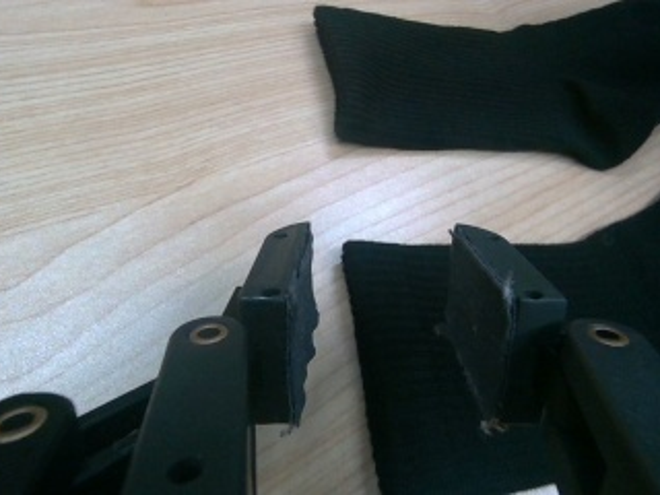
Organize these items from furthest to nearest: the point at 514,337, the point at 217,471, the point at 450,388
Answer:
the point at 450,388
the point at 514,337
the point at 217,471

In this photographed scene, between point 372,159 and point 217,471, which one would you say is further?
point 372,159

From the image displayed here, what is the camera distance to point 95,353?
0.116 meters

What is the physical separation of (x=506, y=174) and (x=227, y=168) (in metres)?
0.107

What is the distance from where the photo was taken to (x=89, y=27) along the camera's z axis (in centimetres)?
17.1

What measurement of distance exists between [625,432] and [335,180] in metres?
0.121

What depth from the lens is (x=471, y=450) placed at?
0.334 feet

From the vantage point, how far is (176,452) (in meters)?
0.050

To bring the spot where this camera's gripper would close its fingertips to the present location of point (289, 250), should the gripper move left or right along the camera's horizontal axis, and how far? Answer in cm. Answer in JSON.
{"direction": "left", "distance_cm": 2.1}

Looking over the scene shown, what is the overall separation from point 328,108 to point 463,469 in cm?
13.2

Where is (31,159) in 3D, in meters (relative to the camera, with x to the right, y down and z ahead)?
(-0.092, -0.027, 0.139)

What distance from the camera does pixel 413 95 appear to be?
0.588ft

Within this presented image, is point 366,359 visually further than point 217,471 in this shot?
Yes

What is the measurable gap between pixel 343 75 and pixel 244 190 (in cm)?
6.4

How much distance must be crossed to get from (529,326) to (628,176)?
0.527ft

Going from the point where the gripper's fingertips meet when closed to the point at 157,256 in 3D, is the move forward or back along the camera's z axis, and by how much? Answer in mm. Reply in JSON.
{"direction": "forward", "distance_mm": 19}

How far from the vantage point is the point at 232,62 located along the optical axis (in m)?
0.177

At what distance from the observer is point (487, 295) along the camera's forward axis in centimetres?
7.8

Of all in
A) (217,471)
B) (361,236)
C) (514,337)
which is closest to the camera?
(217,471)

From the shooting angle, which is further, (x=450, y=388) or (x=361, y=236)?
(x=361, y=236)

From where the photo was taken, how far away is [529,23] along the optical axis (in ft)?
0.765

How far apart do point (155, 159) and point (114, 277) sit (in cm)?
4.3

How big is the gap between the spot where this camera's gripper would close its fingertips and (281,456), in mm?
53

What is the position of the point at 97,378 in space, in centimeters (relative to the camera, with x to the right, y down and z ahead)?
(-5.8, 3.3, 11.3)

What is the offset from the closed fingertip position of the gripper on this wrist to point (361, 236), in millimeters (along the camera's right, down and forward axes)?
(-2, -10, 37)

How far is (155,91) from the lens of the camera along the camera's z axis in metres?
0.162

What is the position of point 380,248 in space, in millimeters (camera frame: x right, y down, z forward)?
(15, 0, 136)
